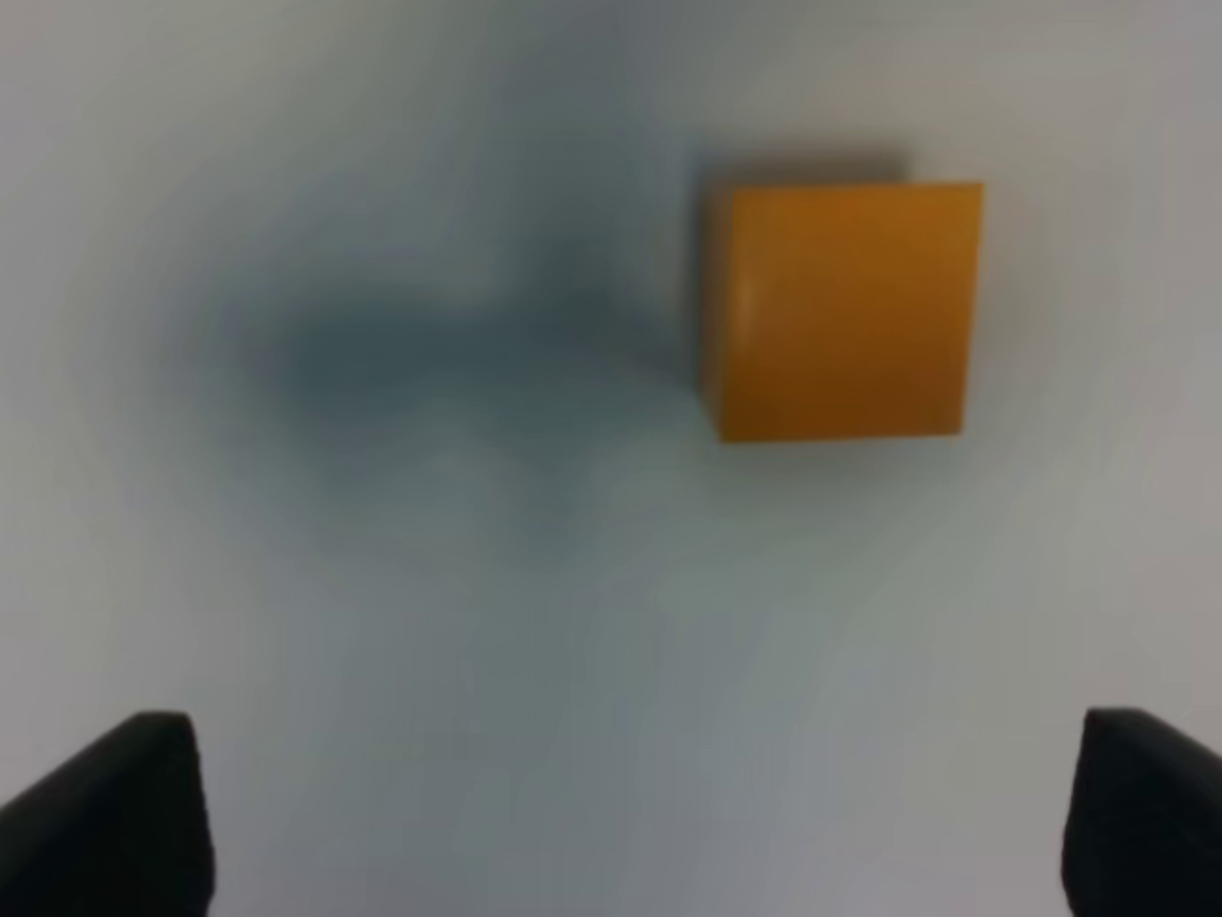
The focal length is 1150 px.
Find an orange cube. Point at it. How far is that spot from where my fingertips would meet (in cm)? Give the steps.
Where the fingertips would meet: pixel (653, 747), depth: about 12.4 cm
Orange cube: pixel (842, 285), depth: about 20.5 cm
Ahead = object depth - fingertip depth = 20.5 - 12.4 = 8.1 cm
Right of the fingertips: about 3.6 cm
Down from the fingertips: about -6.2 cm
Straight-line distance = sqrt(ahead^2 + right^2 + down^2) = sqrt(8.1^2 + 3.6^2 + (-6.2)^2) = 10.8 cm
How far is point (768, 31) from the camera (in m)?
0.231
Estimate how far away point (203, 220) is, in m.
0.233
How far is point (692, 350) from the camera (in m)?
0.243
